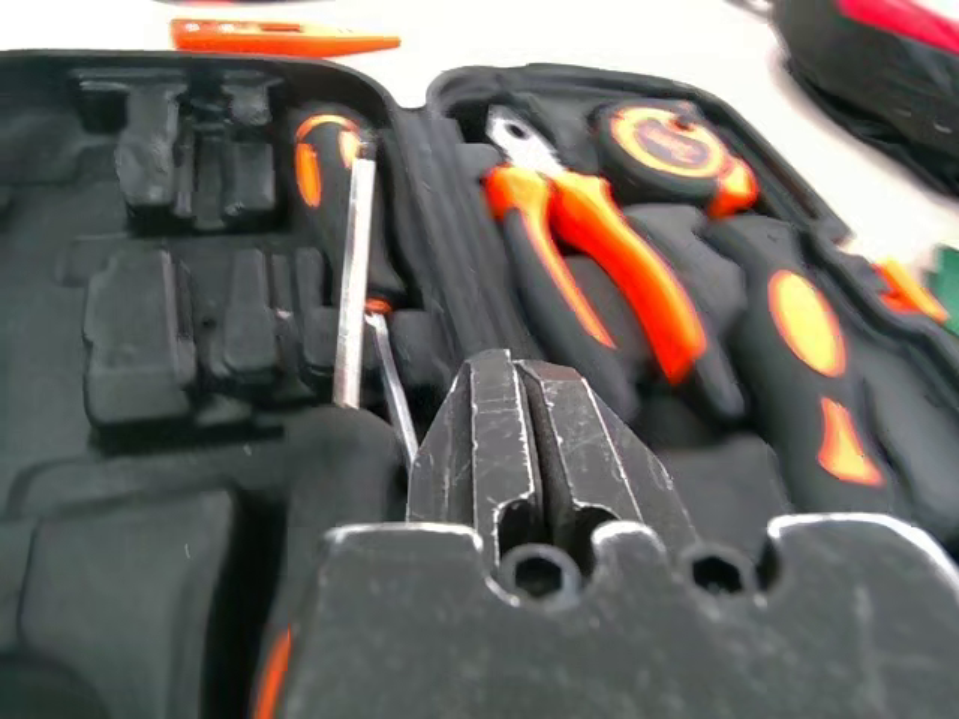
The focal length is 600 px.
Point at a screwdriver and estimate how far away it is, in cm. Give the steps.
Location: (661, 156)
Edge pixels: (597, 143), (748, 167)
Apparent size = sqrt((748 - 597)**2 + (167 - 143)**2) = 153 px
Actual size ~ 6.2 cm
Depth = focal length * actual size / apparent size = 600 * 6.2 / 153 = 24.3 cm
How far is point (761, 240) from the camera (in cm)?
19.9
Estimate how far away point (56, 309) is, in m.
0.15
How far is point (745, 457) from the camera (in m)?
0.15
